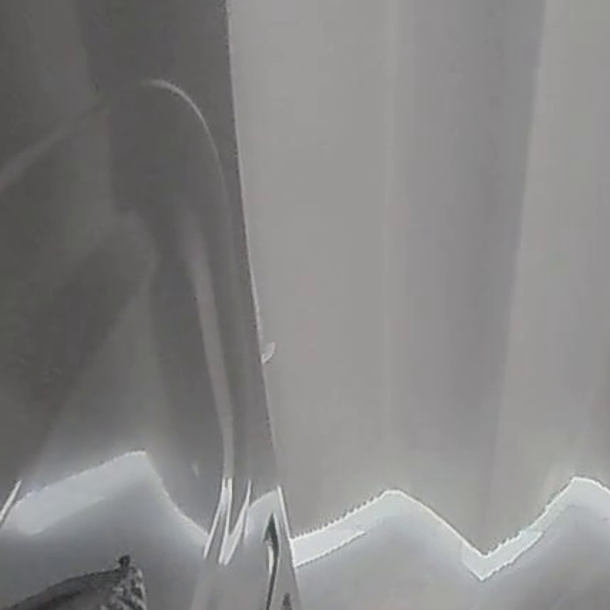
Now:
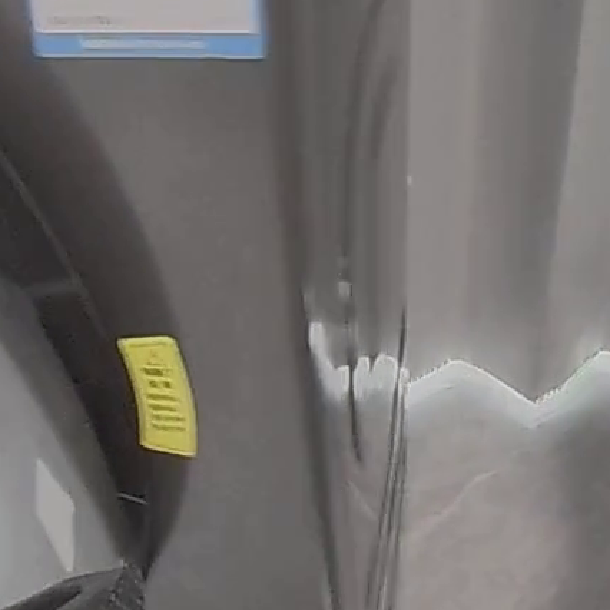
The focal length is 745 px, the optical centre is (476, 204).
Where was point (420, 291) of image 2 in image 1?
[317, 422]
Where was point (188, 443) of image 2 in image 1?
out of view
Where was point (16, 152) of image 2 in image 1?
out of view
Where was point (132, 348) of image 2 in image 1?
out of view
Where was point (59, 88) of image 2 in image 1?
out of view
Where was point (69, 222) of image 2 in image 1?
out of view
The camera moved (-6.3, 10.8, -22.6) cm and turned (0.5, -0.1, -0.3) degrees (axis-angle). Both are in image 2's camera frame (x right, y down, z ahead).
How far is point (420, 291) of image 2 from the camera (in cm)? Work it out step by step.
Same point in image 1: (317, 422)
Lens distortion: too large to triangulate
Estimated depth ≈ 89.7 cm
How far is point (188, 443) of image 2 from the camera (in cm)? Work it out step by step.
Same point in image 1: out of view, so can't triangulate
Estimated depth ≈ 25.5 cm
